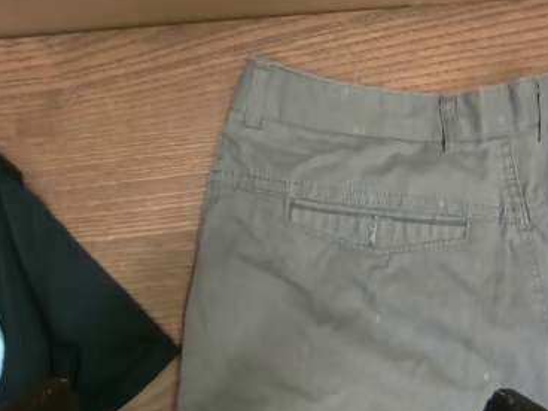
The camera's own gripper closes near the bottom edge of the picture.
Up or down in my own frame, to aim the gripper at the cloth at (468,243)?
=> down
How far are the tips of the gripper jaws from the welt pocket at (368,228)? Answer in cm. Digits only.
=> 28.4
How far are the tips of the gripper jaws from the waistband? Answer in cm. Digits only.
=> 31.8
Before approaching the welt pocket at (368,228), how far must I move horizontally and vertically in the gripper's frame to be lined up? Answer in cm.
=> 6.5 right and 8.6 down
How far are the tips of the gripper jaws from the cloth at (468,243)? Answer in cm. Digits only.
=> 31.2
